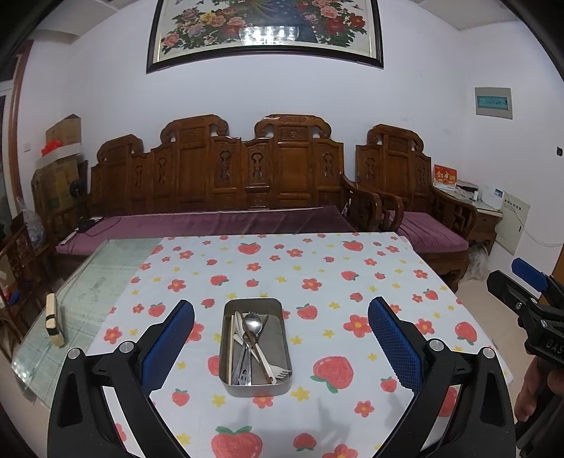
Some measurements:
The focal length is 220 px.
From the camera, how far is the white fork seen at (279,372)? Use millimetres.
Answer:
Looks like 346 millimetres.
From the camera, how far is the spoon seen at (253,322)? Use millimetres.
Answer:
Looks like 431 millimetres.
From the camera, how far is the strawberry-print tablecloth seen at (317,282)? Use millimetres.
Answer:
Looks like 598 millimetres.
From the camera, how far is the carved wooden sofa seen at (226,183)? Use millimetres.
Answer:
Looks like 1407 millimetres.
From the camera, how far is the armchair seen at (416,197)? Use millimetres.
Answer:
Looks like 1461 millimetres.
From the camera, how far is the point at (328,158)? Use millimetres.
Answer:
Looks like 1399 millimetres.
